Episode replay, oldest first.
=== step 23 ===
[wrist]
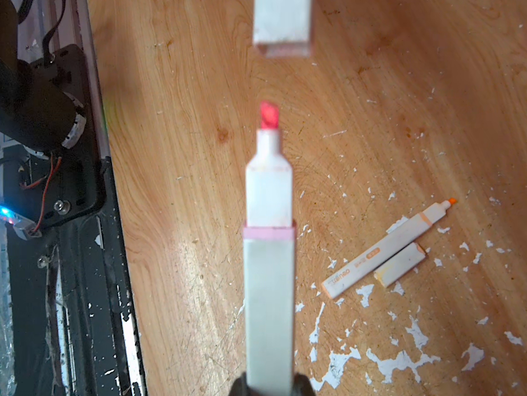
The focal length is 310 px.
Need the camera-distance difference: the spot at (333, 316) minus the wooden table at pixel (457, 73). -4.3 centimetres
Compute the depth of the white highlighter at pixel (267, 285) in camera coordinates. 7.6 centimetres
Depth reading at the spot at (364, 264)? 22.6 centimetres
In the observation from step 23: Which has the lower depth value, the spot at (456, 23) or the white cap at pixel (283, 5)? the white cap at pixel (283, 5)
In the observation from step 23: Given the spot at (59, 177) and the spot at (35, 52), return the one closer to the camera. the spot at (59, 177)
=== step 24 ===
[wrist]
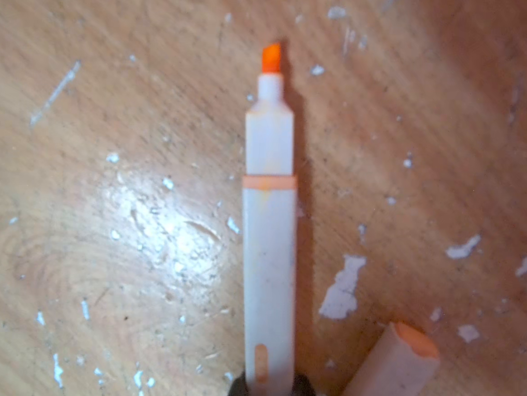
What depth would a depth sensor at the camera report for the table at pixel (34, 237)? 9.4 centimetres
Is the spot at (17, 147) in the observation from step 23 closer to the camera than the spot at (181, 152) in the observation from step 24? no
